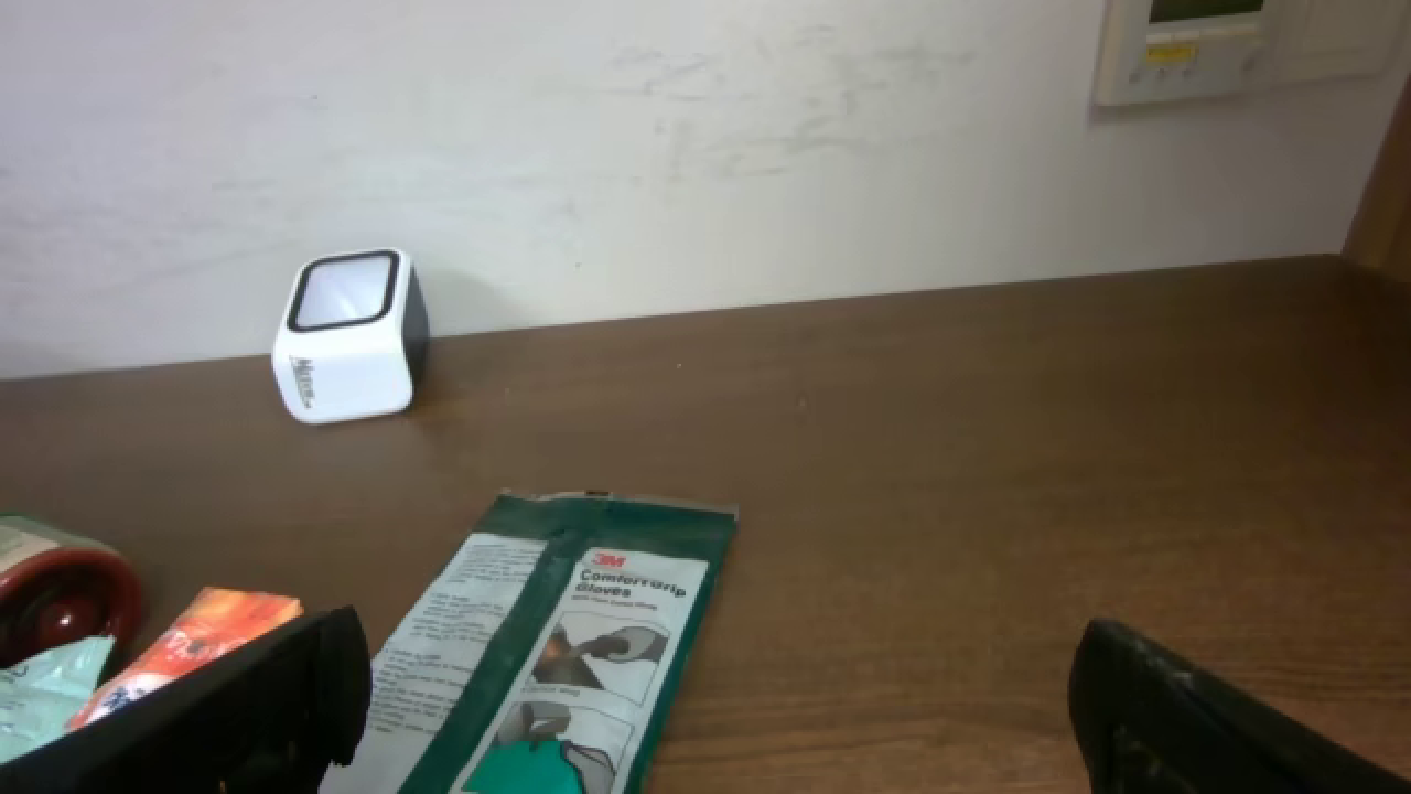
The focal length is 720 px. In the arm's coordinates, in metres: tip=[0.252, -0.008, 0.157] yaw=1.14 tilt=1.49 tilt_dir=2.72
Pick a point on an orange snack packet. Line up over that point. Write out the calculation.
Orange snack packet: at (228, 616)
Going straight down, the gripper lands: below the picture
Offset right in the picture: about -0.224 m
Offset up in the picture: about 0.156 m
Picture right, in the arm's axes = (cos(yaw), sin(yaw)) = (cos(1.14), sin(1.14)) = (0.418, 0.909)
Picture up, in the arm's axes = (-sin(yaw), cos(yaw)) = (-0.909, 0.418)
Move = offset right * picture right + offset up * picture up = -0.224 * (0.418, 0.909) + 0.156 * (-0.909, 0.418) = (-0.235, -0.138) m
Target = tip + move = (0.252, -0.008) + (-0.235, -0.138) = (0.017, -0.146) m
Distance to move = sqrt((-0.235)^2 + (-0.138)^2) = 0.273 m
Lined up to begin with (within 0.02 m)? 0.273 >= 0.02, so no
